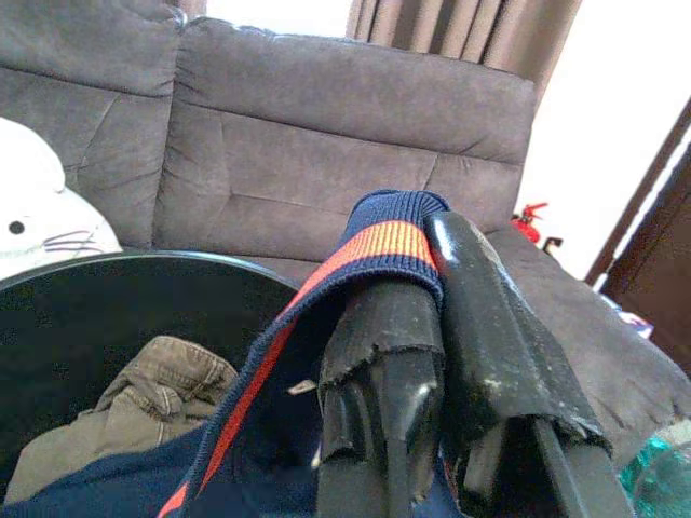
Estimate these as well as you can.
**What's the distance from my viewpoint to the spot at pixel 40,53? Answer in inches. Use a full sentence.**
The distance from the camera to the spot at pixel 40,53 is 32.8 in.

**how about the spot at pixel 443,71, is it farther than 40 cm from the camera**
yep

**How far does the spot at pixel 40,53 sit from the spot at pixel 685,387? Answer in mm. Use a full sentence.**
A straight line from the spot at pixel 685,387 to the spot at pixel 40,53 would be 1296 mm long.

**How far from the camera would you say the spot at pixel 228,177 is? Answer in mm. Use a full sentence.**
Measured from the camera, the spot at pixel 228,177 is 936 mm away.

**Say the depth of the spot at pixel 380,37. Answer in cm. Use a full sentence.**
The spot at pixel 380,37 has a depth from the camera of 121.4 cm.

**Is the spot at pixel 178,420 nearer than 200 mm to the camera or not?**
nope

